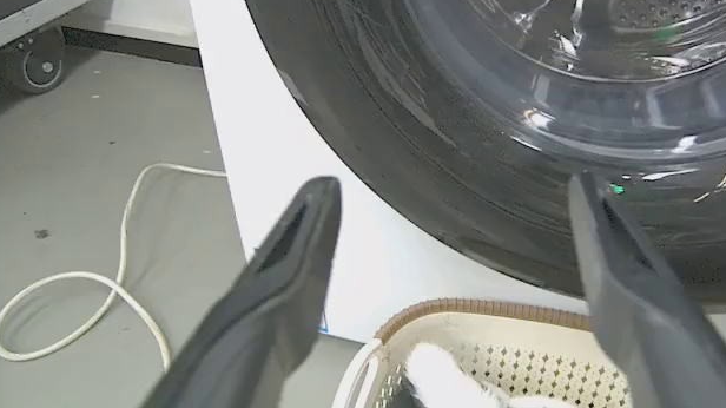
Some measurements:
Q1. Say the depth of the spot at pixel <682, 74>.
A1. roughly 14.2 inches

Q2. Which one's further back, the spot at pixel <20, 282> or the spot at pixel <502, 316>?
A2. the spot at pixel <20, 282>

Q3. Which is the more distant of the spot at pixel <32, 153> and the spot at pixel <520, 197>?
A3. the spot at pixel <32, 153>

